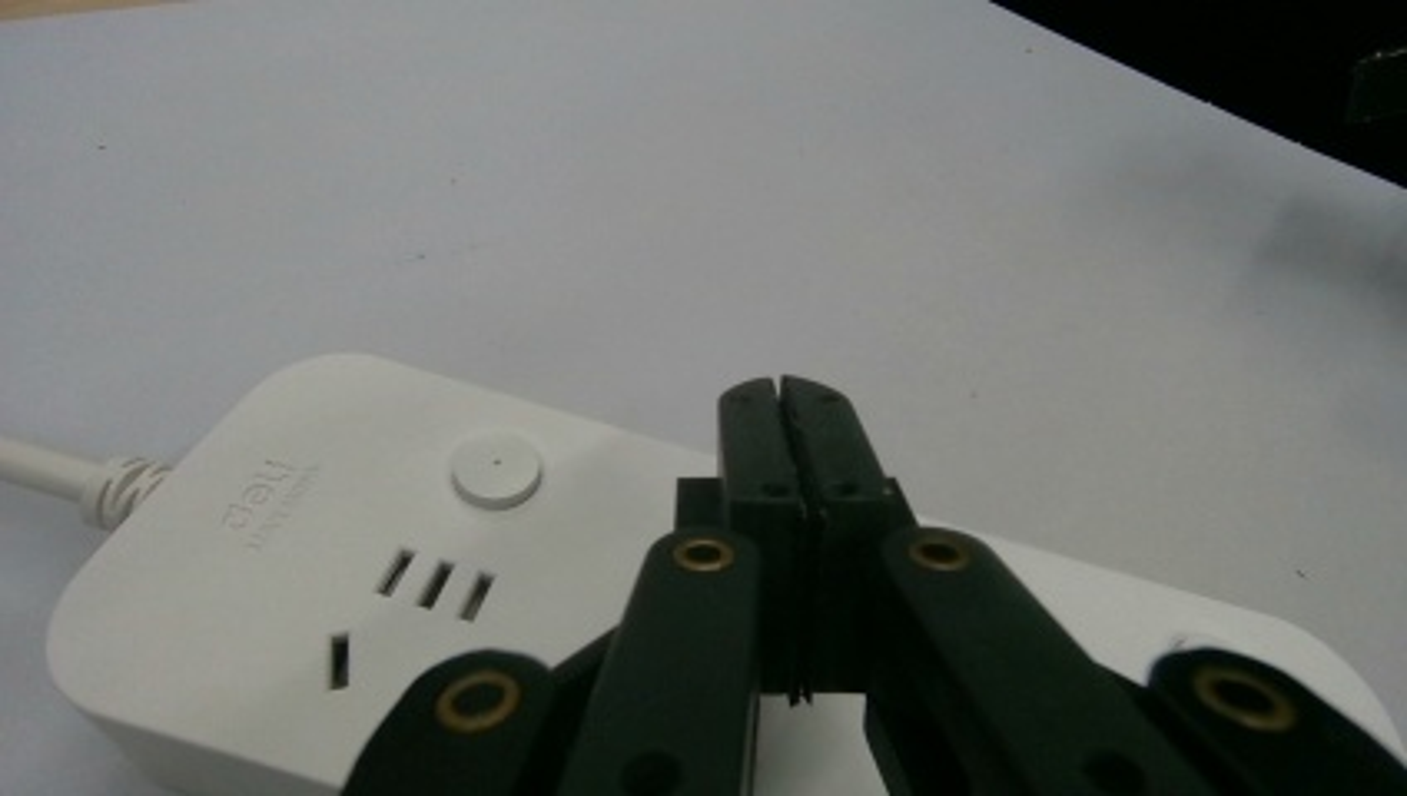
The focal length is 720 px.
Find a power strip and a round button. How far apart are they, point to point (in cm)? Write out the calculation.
Power strip: pixel (403, 522), depth ≈ 11.1 cm
Round button: pixel (496, 462), depth ≈ 12.0 cm
Offset across the image ≈ 1.5 cm
Depth offset = 12.0 - 11.1 = 0.9 cm
Distance = √(offset across the image² + depth offset²) = √(1.5² + 0.9²) = 1.7 cm
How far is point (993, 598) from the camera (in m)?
0.06
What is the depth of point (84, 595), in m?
0.10
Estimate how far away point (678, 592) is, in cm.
6.3
